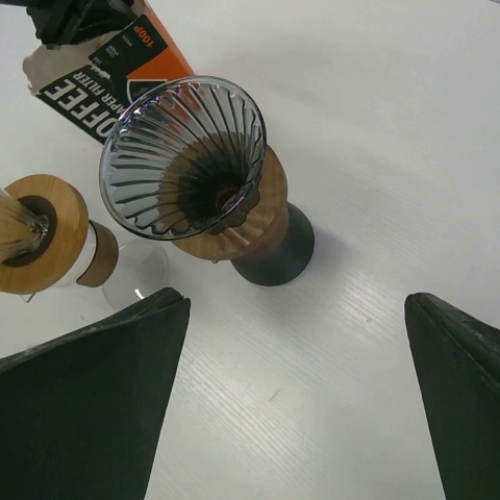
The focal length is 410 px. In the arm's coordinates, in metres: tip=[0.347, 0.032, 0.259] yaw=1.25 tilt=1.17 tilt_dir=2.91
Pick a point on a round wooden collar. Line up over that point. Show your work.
Round wooden collar: at (265, 228)
Spot straight below the gripper: (356, 341)
Gap right in the picture: about -0.049 m
Gap up in the picture: about 0.068 m
Picture right, in the arm's axes = (cos(yaw), sin(yaw)) = (cos(1.25), sin(1.25)) = (0.315, 0.949)
Picture up, in the arm's axes = (-sin(yaw), cos(yaw)) = (-0.949, 0.315)
Move = gap right * picture right + gap up * picture up = -0.049 * (0.315, 0.949) + 0.068 * (-0.949, 0.315) = (-0.080, -0.025) m
Goal = tip + move = (0.347, 0.032) + (-0.080, -0.025) = (0.267, 0.007) m
Distance to move = sqrt((-0.080)^2 + (-0.025)^2) = 0.084 m
Lined up already (within 0.02 m)? 0.084 >= 0.02, so no
